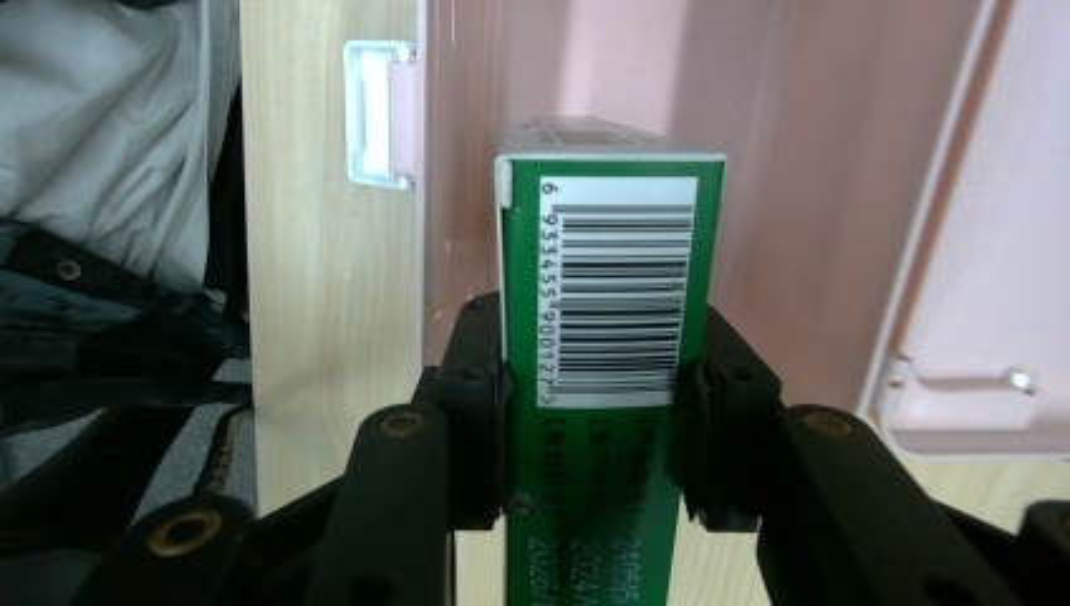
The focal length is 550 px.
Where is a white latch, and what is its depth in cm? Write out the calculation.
Position in the image: (384, 167)
Opposite edges: (379, 41), (379, 185)
Apparent size = 185 - 41 = 144 px
Real size ≈ 4.5 cm
Depth = focal length · real size / apparent size = 550 · 4.5 / 144 = 17.2 cm
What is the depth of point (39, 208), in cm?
29.2
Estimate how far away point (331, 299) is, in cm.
31.6
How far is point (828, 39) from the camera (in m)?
0.248
